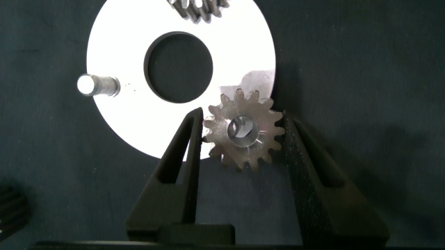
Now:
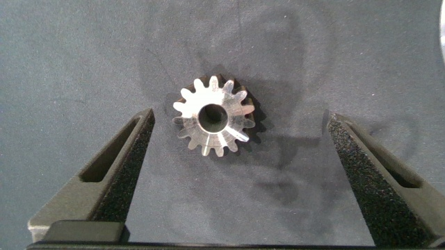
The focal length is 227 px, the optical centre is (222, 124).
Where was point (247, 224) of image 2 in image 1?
out of view
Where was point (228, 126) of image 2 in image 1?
moved
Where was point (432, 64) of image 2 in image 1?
[119, 139]
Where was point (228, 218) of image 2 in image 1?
out of view
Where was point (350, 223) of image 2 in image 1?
out of view
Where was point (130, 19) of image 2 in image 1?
out of view
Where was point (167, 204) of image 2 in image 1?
out of view
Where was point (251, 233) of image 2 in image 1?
out of view
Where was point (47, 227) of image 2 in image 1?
on the gripper
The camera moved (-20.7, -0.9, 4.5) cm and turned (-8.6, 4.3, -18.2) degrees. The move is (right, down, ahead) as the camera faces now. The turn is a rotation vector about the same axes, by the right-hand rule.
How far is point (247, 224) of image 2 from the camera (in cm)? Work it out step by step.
Same point in image 1: out of view, so can't triangulate
Depth by eye: about 16.1 cm
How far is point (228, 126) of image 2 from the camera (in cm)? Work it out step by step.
Same point in image 1: it moved, so can't triangulate
Depth by eye: about 11.9 cm
